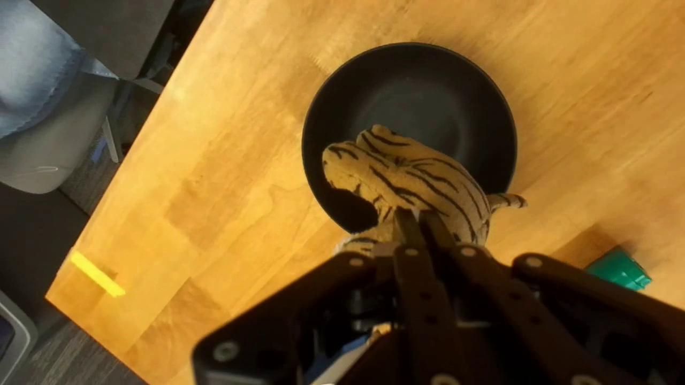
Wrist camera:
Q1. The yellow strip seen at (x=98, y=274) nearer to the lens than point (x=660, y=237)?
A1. no

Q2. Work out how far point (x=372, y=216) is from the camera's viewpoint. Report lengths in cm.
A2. 37.1

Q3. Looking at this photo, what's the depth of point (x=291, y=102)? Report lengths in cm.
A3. 39.3

